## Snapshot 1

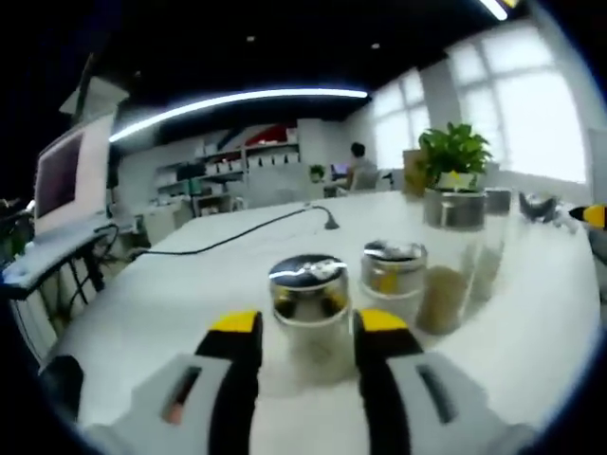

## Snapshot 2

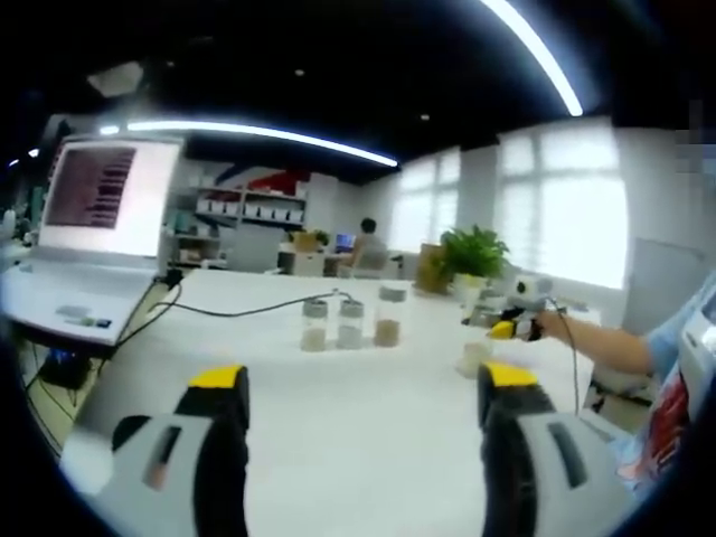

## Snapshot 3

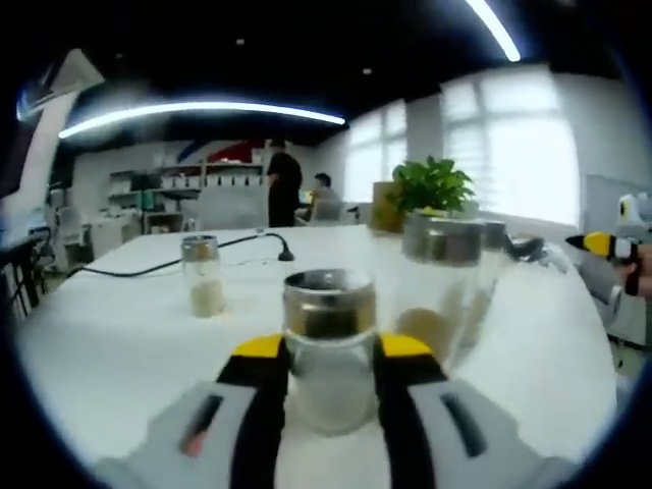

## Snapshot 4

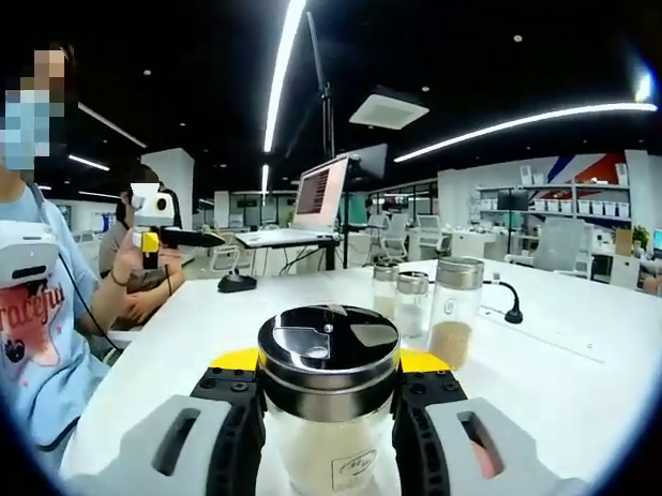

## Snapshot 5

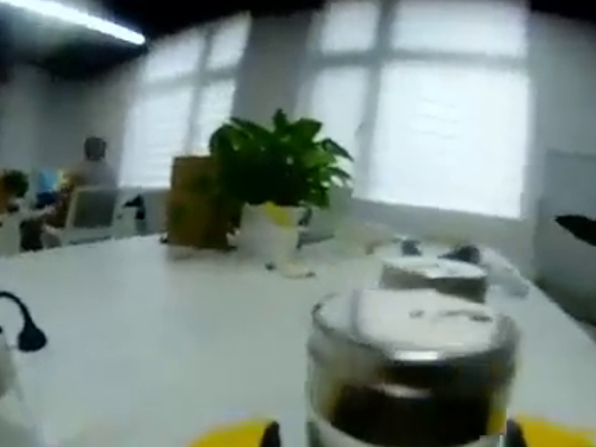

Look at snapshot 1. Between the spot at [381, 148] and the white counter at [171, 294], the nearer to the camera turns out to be the white counter at [171, 294].
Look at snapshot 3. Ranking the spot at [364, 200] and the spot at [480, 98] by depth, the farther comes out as the spot at [364, 200].
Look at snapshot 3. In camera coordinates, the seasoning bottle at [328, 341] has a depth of three inches.
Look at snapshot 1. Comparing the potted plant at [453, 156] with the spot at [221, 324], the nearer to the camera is the spot at [221, 324].
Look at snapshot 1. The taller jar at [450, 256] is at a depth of five inches.
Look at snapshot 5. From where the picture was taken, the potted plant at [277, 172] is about thirty-three inches away.
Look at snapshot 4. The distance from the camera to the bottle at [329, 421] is three inches.
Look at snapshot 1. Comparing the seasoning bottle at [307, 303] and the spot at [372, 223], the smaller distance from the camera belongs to the seasoning bottle at [307, 303].
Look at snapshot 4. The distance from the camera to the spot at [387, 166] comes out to seventy-two inches.
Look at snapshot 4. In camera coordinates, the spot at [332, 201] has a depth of twenty-seven inches.
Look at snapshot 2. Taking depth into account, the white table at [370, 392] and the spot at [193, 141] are two hundred twenty-nine inches apart.
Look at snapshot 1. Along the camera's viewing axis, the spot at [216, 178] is one hundred eighty-seven inches out.
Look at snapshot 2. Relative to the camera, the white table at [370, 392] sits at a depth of twelve inches.
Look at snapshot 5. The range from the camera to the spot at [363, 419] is three inches.
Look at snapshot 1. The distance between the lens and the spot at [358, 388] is four inches.
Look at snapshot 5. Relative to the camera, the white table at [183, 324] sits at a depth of sixteen inches.
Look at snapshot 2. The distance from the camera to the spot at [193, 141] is one hundred forty inches.
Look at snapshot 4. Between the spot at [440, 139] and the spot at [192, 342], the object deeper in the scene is the spot at [440, 139].
